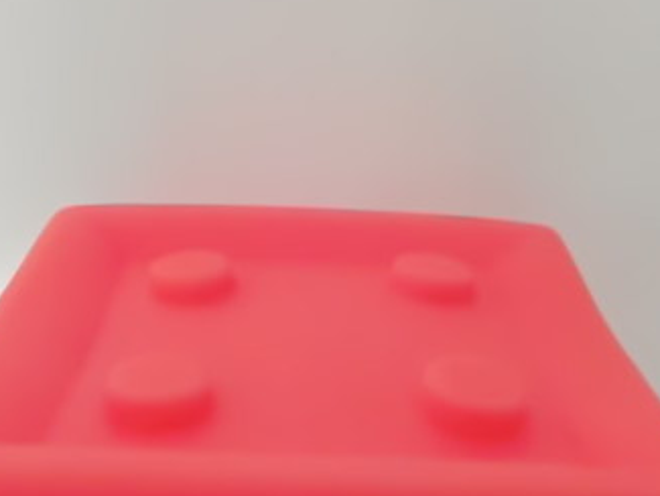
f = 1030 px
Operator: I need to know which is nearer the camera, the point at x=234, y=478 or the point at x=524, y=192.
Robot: point at x=234, y=478
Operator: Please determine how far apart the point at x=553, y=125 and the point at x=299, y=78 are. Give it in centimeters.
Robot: 3.4
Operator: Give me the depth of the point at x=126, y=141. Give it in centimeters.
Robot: 13.4
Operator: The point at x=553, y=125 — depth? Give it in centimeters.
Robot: 13.4
